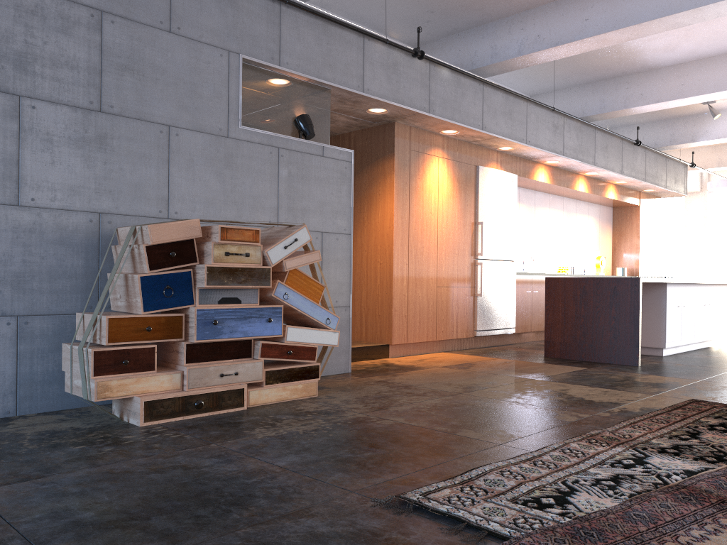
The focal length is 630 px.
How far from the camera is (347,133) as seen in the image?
7742 mm

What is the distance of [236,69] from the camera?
5109 millimetres

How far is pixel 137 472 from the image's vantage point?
2843 mm

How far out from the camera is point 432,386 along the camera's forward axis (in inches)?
209

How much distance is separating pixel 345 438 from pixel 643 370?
4.13 m

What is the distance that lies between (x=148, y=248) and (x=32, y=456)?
1.36 metres

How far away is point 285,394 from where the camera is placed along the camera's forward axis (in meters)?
4.57

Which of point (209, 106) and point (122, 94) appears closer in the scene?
point (122, 94)

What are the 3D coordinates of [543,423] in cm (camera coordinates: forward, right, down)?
(395, 96, 86)

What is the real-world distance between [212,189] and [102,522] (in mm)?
3175

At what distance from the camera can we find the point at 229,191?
16.7 feet

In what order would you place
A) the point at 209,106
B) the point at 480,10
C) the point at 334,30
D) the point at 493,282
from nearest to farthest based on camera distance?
the point at 209,106, the point at 334,30, the point at 480,10, the point at 493,282

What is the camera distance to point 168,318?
13.1 feet

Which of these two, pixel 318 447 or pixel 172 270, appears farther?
pixel 172 270

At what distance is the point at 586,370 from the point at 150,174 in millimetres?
4475

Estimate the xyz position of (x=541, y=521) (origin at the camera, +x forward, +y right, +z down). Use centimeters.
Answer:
(226, 54, 85)

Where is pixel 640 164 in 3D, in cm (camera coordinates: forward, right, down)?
(1105, 439, -213)

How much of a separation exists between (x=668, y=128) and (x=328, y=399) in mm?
9733

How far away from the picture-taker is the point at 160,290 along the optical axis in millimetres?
3956

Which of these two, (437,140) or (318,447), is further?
(437,140)

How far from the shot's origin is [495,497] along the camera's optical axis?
253cm

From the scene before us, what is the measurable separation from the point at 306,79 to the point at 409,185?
2.06 meters

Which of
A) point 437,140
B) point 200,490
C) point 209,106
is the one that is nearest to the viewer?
point 200,490
